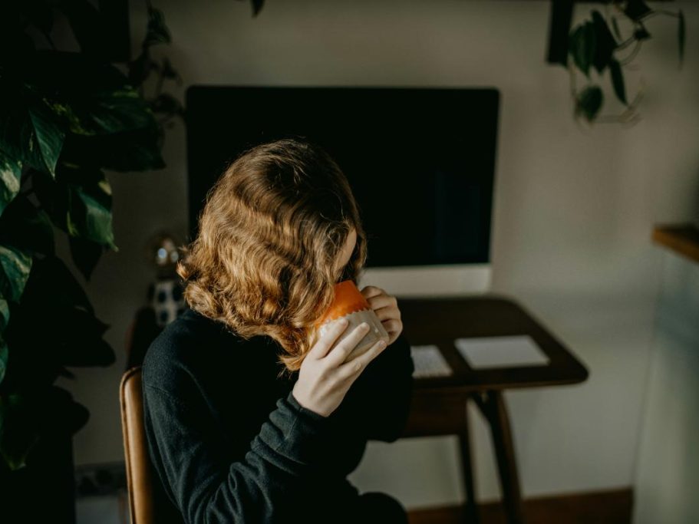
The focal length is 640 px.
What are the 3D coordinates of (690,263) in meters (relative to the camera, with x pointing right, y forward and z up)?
(0.98, 1.86, 0.00)

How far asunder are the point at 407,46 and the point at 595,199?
0.71 m

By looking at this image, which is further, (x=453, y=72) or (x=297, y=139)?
(x=453, y=72)

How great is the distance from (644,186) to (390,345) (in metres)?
1.14

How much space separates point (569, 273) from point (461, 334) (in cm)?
55

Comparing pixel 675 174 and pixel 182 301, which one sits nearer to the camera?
pixel 182 301

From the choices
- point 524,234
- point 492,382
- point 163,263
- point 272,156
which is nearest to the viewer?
point 272,156

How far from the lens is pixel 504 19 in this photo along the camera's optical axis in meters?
1.67

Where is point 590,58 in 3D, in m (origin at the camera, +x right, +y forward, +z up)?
(0.56, 1.49, 0.47)

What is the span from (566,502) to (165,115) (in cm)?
176

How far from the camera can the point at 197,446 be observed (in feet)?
2.89

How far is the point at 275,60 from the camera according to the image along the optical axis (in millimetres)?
1598

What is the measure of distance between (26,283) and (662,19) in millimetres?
1685

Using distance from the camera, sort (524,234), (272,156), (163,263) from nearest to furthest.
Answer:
(272,156), (163,263), (524,234)

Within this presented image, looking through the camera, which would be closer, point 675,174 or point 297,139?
point 297,139

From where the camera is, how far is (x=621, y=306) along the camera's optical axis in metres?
2.00

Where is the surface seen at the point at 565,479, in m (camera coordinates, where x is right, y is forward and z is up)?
(0.73, 2.17, -0.73)

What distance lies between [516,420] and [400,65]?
3.81 ft

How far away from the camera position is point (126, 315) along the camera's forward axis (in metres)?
1.73

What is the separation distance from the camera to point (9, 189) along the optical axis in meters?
1.05

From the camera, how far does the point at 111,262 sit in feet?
5.51

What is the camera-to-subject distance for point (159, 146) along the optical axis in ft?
5.04

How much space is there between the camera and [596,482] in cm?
219
